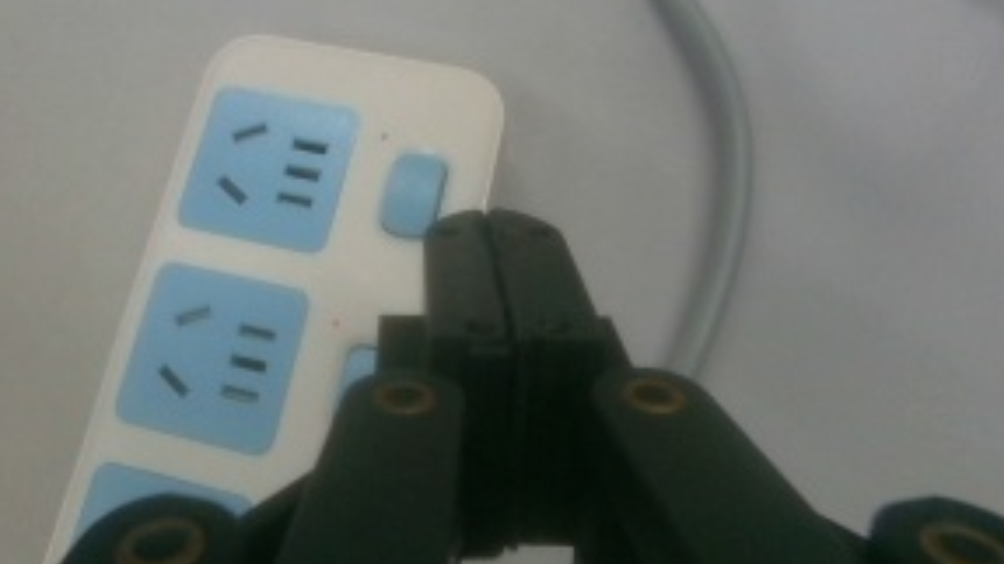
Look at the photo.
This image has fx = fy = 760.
Prompt: Range to the small pale blue switch button (m)? Digits only.
Response: 0.163

Prompt: Any idea how wide the small pale blue switch button is (m)? Digits only.
Response: 0.012

Prompt: Please, the length of the small pale blue switch button (m)? Digits only.
Response: 0.018

